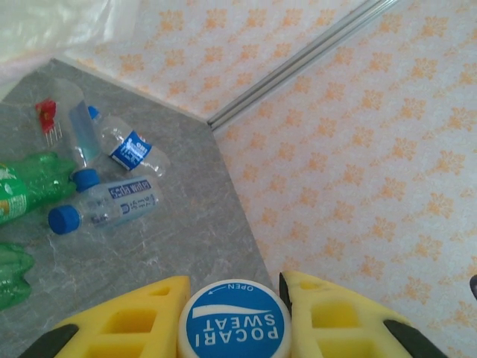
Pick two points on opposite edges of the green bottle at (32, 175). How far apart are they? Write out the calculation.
Physical size: about 5.6 cm
Edge pixels: (28, 156), (40, 205)
Size in the image = sqrt((40 - 28)^2 + (205 - 156)^2) = 50 px
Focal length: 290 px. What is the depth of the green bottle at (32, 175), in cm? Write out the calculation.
Depth = focal length * physical size / size in the image = 290 * 5.6 / 50 = 32.5 cm
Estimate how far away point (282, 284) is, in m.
0.08
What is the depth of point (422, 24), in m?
0.67
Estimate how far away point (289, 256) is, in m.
0.78
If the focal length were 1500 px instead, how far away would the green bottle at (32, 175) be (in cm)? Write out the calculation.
Depth = focal length * physical size / size in the image = 1500 * 5.6 / 50 = 168.0 cm
